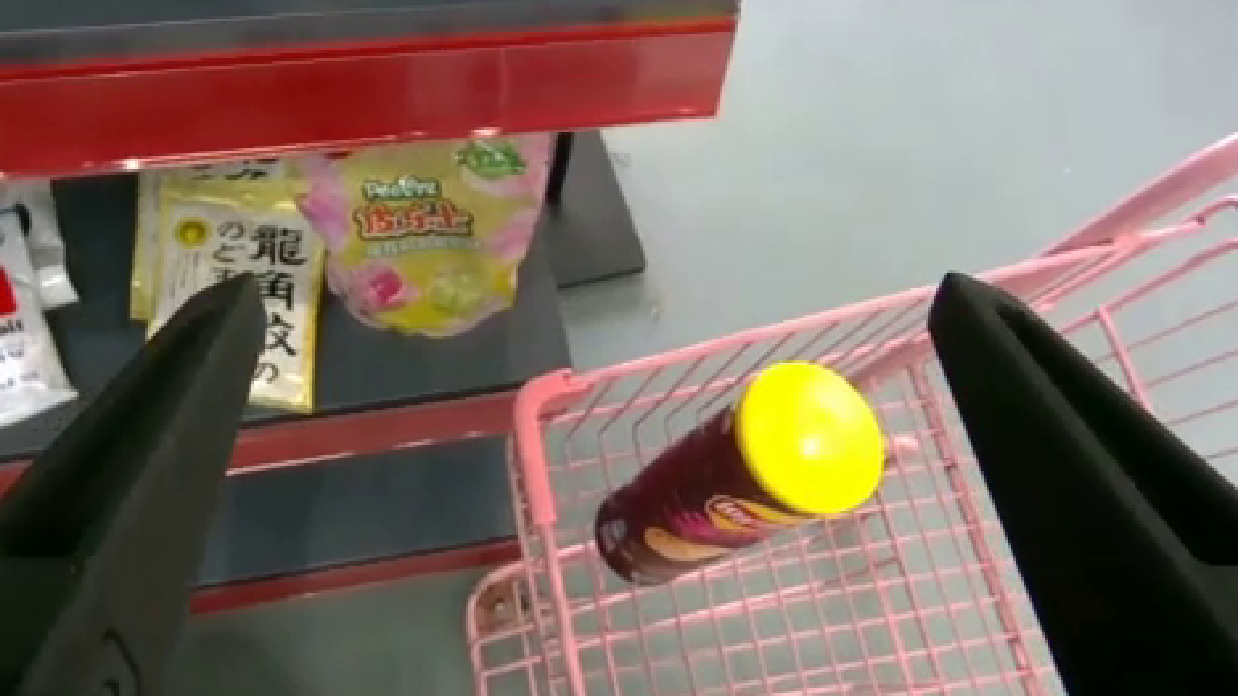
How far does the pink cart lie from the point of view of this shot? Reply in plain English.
The camera is 1109 millimetres from the pink cart.
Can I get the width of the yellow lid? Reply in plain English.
It's about 68 millimetres across.
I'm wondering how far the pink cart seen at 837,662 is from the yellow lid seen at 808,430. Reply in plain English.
Looks like 869 millimetres.
